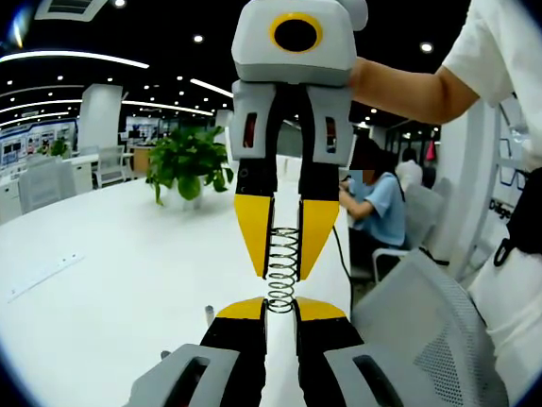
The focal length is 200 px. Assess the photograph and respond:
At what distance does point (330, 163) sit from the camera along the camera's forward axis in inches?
4.44

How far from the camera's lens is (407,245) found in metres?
0.961

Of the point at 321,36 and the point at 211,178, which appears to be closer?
the point at 321,36

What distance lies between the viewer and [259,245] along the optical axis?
0.359 ft

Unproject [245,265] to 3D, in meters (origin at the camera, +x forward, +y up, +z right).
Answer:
(0.427, -0.139, -0.058)

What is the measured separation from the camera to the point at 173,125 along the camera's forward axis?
5490 millimetres

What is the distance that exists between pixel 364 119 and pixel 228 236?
6.047m

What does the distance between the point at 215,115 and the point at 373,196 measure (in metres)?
5.790

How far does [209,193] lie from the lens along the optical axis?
0.931m

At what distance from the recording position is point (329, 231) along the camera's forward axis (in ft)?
0.351

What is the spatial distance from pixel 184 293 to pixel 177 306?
3.6 centimetres

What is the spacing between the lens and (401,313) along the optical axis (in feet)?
0.675

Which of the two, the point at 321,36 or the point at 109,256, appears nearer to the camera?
the point at 321,36

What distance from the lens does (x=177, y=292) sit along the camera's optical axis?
31.2cm

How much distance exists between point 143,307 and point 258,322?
0.993ft

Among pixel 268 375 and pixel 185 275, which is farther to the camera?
pixel 185 275

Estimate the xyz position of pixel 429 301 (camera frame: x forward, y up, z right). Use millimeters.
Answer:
(176, -129, 207)

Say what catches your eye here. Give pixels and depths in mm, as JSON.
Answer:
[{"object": "spring", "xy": [283, 262], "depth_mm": 115}]
